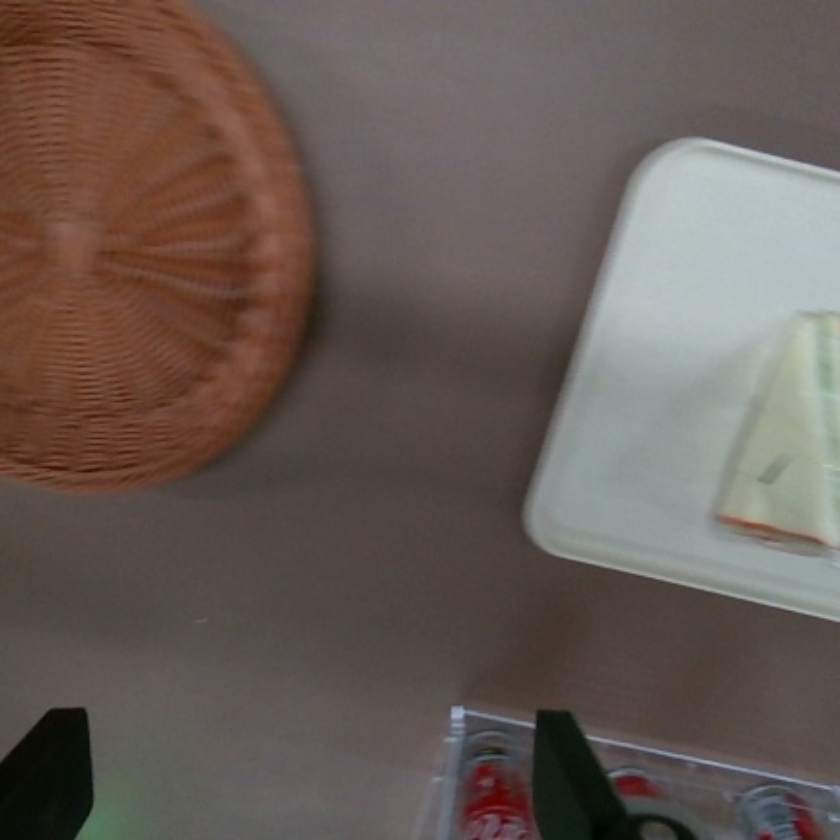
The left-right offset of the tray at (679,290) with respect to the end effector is 0.19 metres to the right.
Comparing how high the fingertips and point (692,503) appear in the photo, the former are lower.
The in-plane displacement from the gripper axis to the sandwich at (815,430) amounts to 0.25 metres to the right and 0.04 metres up.
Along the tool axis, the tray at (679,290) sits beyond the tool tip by 0.30 metres.
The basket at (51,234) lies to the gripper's left.
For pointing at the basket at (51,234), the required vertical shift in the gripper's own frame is up.
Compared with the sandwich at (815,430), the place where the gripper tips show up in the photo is lower.
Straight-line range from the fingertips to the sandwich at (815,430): 0.36 metres.
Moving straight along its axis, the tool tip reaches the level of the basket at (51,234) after 0.32 metres.
